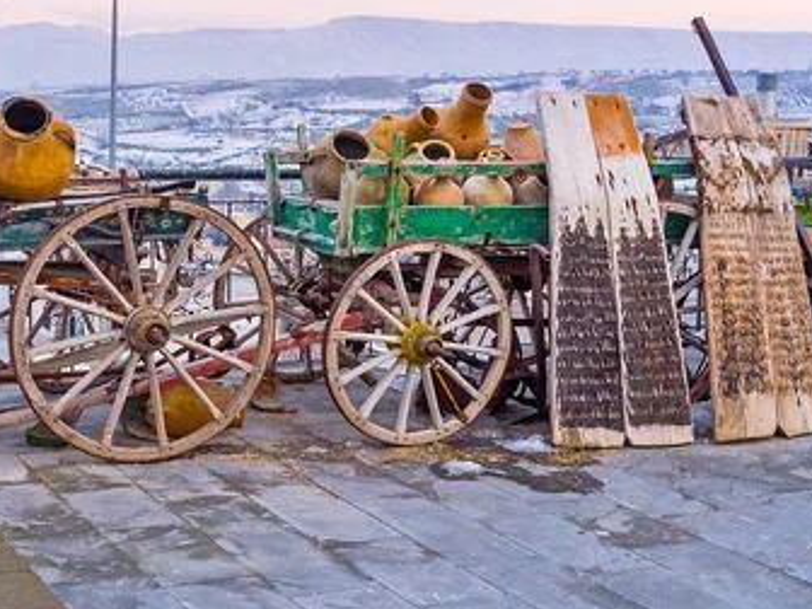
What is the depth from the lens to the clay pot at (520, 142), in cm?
669.5
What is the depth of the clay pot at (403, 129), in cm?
667.2
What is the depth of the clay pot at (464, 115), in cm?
665.2
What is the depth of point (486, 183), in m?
6.184
